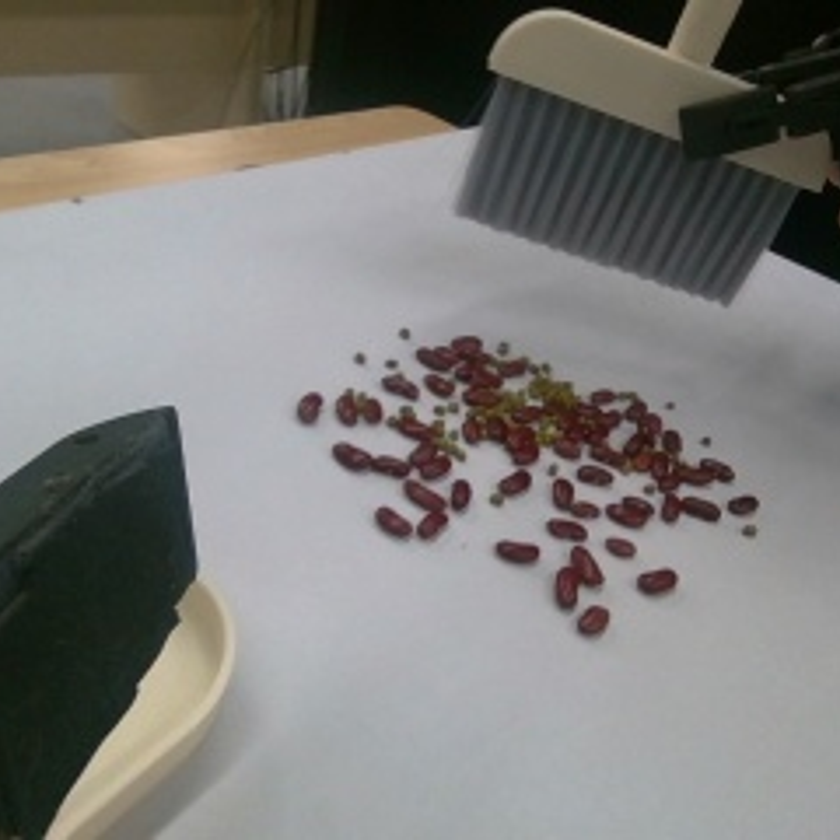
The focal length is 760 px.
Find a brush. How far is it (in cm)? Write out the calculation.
Pixel: (582, 183)
Endpoints: (491, 73), (820, 183)
Size in the image = √((820 − 491)² + (183 − 73)²) = 347 px
True size ≈ 15.5 cm
Depth = focal length × true size ÷ size in the image = 760 × 15.5 ÷ 347 = 33.9 cm
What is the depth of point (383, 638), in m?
0.23
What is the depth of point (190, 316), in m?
0.34
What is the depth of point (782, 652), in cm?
26.6
